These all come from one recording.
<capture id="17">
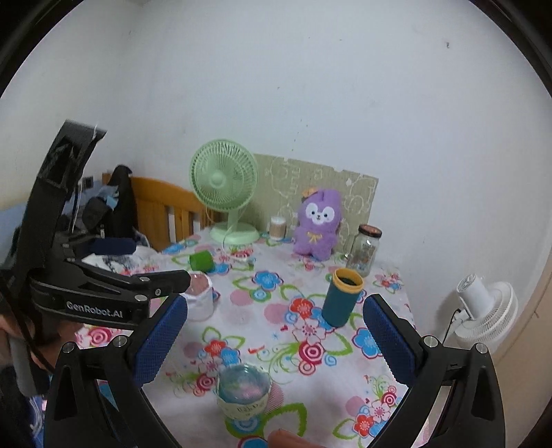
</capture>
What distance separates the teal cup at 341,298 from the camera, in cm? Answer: The depth is 37.1 cm.
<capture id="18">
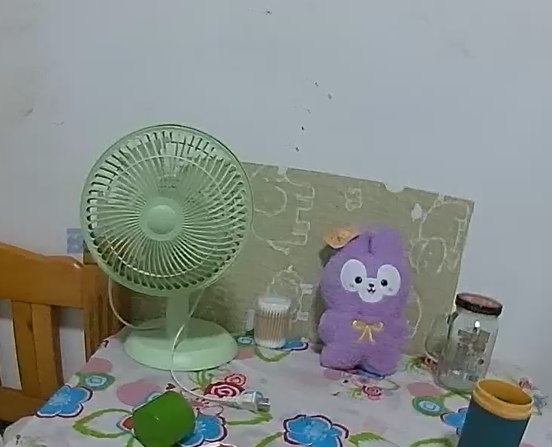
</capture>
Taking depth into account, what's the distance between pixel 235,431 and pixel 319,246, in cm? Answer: approx 37.0 cm
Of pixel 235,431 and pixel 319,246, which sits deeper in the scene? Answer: It's pixel 319,246.
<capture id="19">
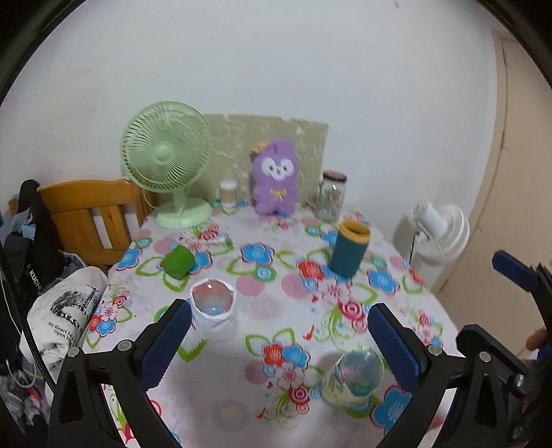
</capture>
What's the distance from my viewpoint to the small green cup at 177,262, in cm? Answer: Roughly 36.6 cm.
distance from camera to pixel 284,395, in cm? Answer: Depth: 22.8 cm.
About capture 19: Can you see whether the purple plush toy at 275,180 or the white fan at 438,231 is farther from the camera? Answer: The white fan is farther.
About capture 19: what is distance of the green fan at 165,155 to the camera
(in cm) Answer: I'd say 38.3 cm.
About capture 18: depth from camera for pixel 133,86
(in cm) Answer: It's 75.5 cm away.
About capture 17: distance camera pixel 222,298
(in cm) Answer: It's about 44.5 cm away.
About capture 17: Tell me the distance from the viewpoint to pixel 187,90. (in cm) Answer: Looks like 73.3 cm.
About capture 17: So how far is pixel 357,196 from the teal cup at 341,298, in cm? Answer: Close to 42.6 cm.
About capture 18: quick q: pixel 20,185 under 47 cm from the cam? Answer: no
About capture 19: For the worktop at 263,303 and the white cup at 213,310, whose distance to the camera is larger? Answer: The farther one is the worktop.
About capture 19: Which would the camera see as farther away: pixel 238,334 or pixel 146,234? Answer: Pixel 146,234.
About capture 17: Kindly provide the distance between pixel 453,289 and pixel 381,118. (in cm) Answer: They're about 72.7 cm apart.
